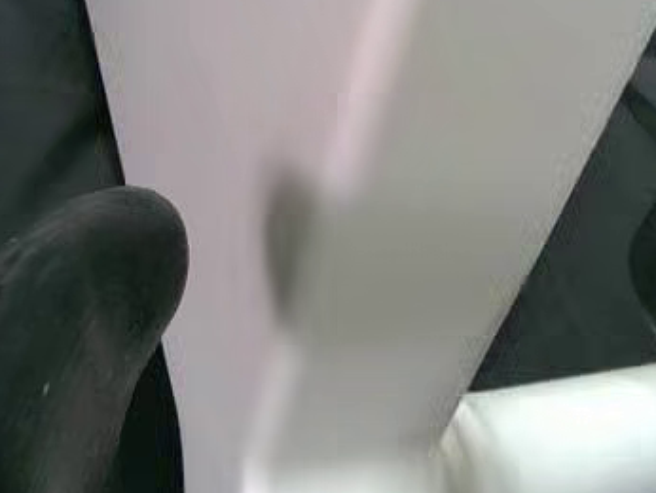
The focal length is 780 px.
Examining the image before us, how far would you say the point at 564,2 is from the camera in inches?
3.52

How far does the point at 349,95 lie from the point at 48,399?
2.01 inches

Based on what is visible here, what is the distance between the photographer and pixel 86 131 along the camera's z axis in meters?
0.275

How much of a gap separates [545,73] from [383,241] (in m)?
0.032

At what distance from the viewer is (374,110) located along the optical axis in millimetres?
95

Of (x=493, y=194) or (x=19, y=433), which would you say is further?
(x=493, y=194)

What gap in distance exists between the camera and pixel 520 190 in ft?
0.357

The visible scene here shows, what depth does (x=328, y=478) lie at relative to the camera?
0.491 feet

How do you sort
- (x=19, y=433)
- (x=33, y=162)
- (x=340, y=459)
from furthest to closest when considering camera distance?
(x=33, y=162)
(x=340, y=459)
(x=19, y=433)

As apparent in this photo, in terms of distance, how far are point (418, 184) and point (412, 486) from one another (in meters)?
0.078

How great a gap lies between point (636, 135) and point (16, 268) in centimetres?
36.5

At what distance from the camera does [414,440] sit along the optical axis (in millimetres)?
150

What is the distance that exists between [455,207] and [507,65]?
0.023 metres

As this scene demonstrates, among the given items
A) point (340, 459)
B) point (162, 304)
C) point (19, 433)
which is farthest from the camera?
point (340, 459)

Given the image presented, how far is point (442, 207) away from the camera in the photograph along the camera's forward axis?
10.8 centimetres

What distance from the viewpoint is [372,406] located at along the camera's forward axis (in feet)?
0.452

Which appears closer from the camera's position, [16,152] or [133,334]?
[133,334]

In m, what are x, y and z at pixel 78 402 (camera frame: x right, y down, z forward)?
(-0.022, 0.014, 0.069)

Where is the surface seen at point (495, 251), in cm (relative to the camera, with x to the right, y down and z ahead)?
(2.6, 0.1, 11.8)

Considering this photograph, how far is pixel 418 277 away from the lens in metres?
0.117

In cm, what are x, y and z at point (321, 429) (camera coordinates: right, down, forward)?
(-0.1, 3.2, 13.8)

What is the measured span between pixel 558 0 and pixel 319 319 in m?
0.057

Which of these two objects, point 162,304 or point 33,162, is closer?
point 162,304
